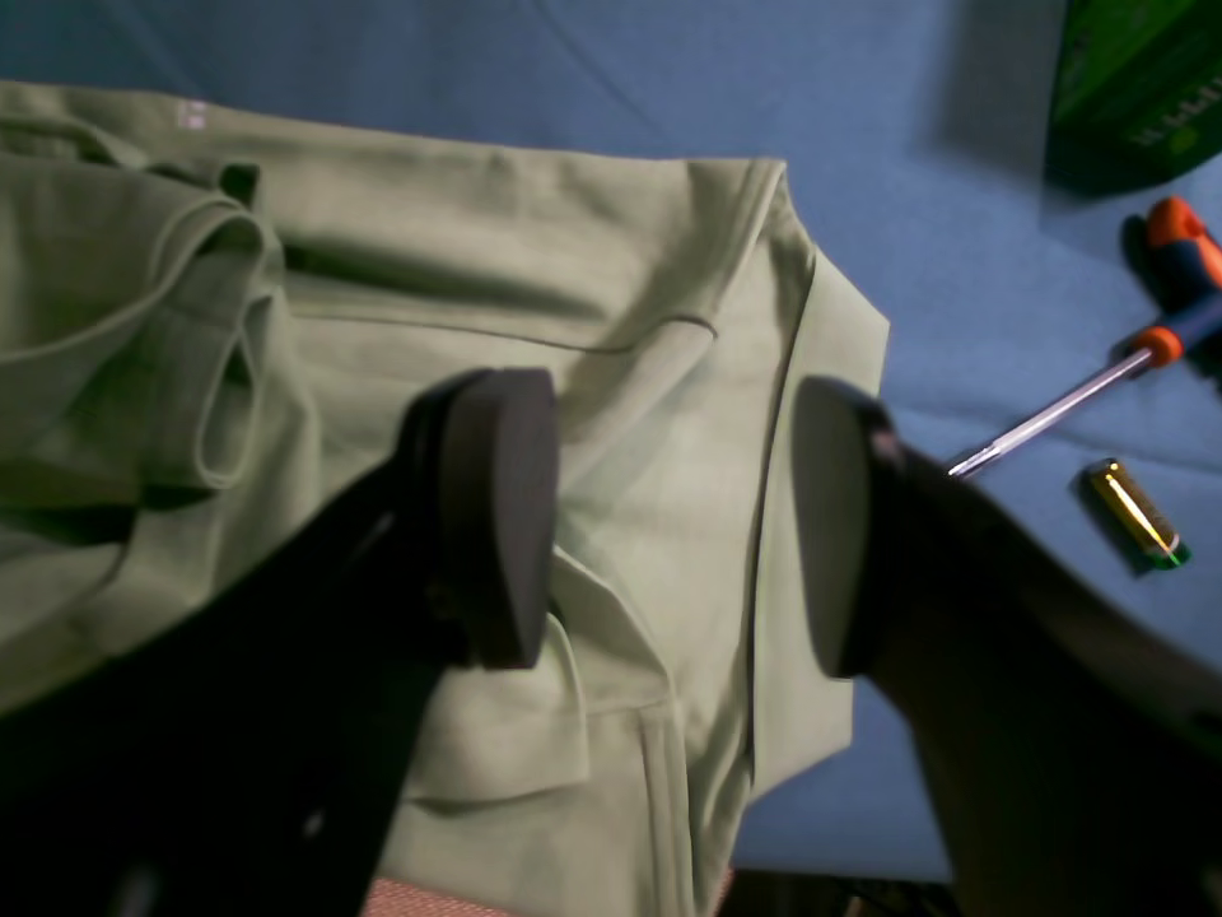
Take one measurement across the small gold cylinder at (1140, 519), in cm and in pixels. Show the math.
Actual span ≈ 5.1 cm
Opposite edges: (1095, 465), (1179, 565)
Span in pixels = sqrt((1179 - 1095)^2 + (565 - 465)^2) = 131 px
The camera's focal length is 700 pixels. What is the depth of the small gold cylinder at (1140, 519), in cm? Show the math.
Distance = focal length * actual span / span in pixels = 700 * 5.1 / 131 = 27.3 cm
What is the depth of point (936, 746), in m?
0.078
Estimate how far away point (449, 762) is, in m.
0.193
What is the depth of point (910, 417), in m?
0.267
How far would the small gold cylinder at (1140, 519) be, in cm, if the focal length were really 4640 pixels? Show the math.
Distance = focal length * actual span / span in pixels = 4640 * 5.1 / 131 = 180.6 cm
